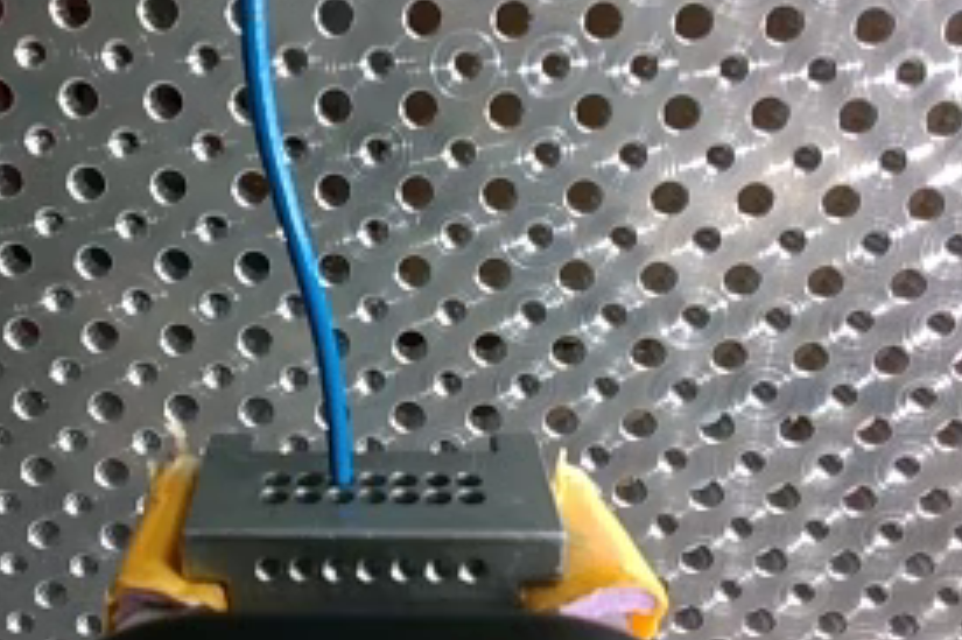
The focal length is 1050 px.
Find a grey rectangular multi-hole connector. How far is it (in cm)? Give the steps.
Position in the image: (439, 536)
Endpoints: (186, 526), (561, 521)
Size in pixels = sqrt((561 - 186)**2 + (526 - 521)**2) = 375 px
True size ~ 3.7 cm
Depth = focal length * true size / size in pixels = 1050 * 3.7 / 375 = 10.4 cm
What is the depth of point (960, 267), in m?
0.256
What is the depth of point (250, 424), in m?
0.281
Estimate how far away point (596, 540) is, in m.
0.110
